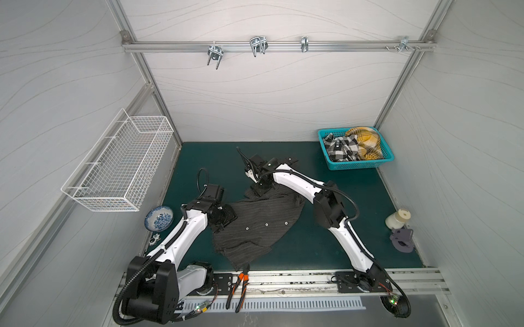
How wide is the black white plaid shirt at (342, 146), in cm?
17.5
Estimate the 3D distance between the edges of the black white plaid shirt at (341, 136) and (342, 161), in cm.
16.2
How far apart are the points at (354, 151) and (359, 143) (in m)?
0.07
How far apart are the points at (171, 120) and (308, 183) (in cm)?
89.0
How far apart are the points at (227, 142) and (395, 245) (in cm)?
100.3
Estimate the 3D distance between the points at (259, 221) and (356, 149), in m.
0.65
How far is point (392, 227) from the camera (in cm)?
87.1
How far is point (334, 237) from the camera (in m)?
0.67
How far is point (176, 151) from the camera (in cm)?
125.8
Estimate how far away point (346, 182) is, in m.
1.08
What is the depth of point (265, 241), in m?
0.83
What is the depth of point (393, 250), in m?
0.84
